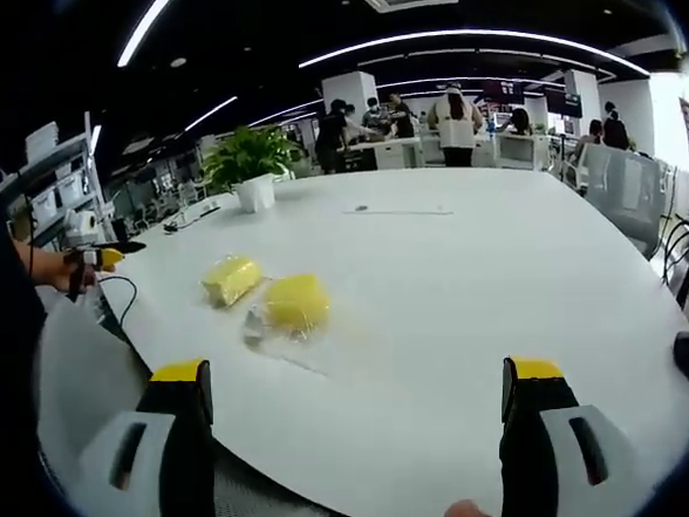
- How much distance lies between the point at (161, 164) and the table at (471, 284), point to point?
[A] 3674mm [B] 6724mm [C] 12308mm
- B
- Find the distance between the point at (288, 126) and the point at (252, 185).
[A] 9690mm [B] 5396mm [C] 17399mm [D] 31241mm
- B
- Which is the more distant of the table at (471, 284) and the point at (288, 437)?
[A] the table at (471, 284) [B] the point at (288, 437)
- A
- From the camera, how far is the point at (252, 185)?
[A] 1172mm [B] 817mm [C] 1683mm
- B
